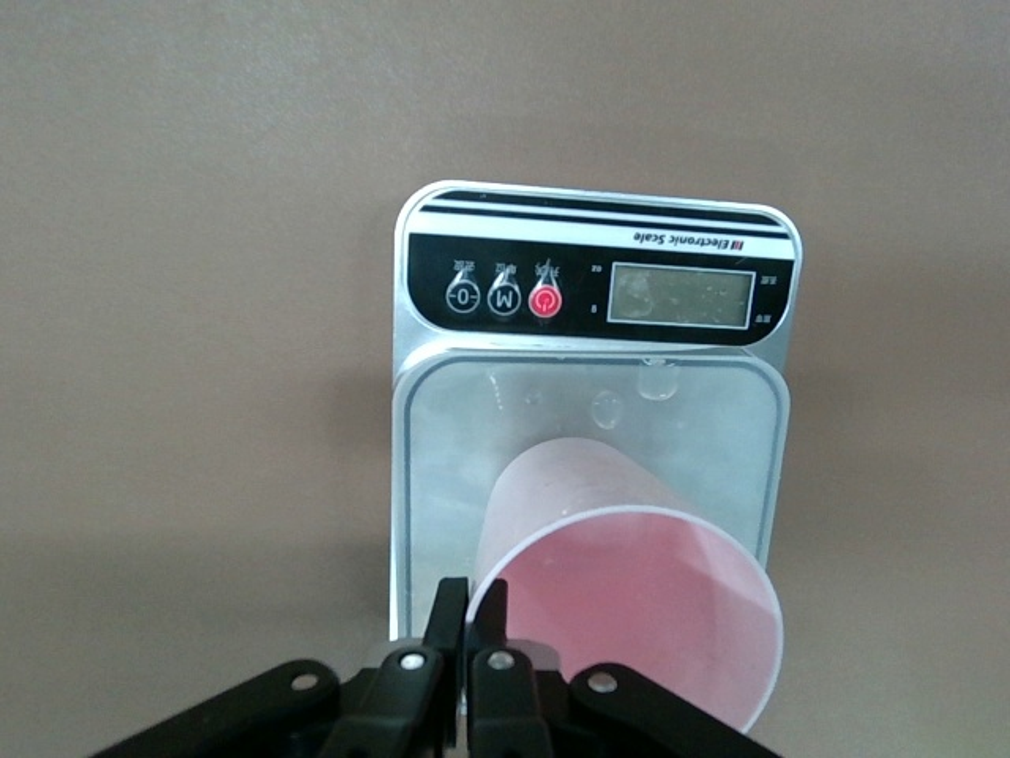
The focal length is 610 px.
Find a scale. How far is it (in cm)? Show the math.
Pixel: (622, 322)
Opposite edges: (394, 409), (787, 415)
Span in pixels = sqrt((787 - 394)^2 + (415 - 409)^2) = 393 px
Real span: about 14.3 cm
Distance from the camera = focal length * real span / span in pixels = 610 * 14.3 / 393 = 22.2 cm
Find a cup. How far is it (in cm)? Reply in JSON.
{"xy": [616, 569], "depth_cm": 21.4}
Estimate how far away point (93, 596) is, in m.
0.25
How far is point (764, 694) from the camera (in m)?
0.15
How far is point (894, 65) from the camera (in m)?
0.22
